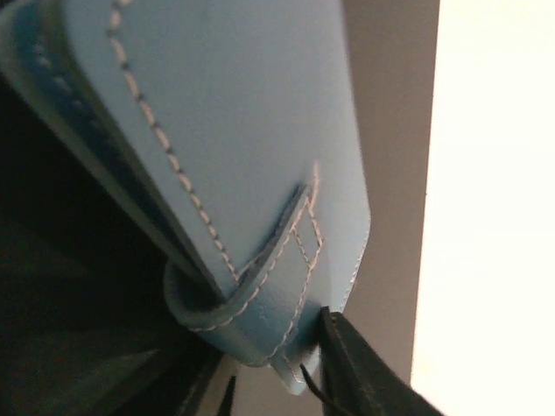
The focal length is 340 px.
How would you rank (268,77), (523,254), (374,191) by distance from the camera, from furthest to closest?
(523,254) → (374,191) → (268,77)

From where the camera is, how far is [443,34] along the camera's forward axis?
0.915ft

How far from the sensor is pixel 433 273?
0.43 metres

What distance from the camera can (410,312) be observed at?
0.42m

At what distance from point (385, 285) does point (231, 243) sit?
0.24 metres

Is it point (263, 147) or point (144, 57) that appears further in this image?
point (263, 147)

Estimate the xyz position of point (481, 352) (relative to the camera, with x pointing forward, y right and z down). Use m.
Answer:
(0.462, 0.278, 0.197)

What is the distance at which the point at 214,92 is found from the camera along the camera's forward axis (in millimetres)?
52

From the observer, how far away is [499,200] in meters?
0.33

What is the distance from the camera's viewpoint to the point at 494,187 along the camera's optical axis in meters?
0.33

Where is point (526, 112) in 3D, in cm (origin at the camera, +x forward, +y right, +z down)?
(27.9, 20.4, -7.8)

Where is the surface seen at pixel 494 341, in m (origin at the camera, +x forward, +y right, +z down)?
(0.438, 0.280, 0.172)

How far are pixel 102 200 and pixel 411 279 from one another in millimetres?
377

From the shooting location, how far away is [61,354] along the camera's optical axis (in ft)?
0.21

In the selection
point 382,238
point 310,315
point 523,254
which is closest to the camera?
point 310,315

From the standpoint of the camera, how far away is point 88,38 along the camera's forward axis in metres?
0.04

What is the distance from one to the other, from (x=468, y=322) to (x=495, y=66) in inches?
12.72

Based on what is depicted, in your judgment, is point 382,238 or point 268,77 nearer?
point 268,77

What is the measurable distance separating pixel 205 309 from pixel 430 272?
1.399ft

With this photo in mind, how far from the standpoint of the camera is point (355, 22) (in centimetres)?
15.3
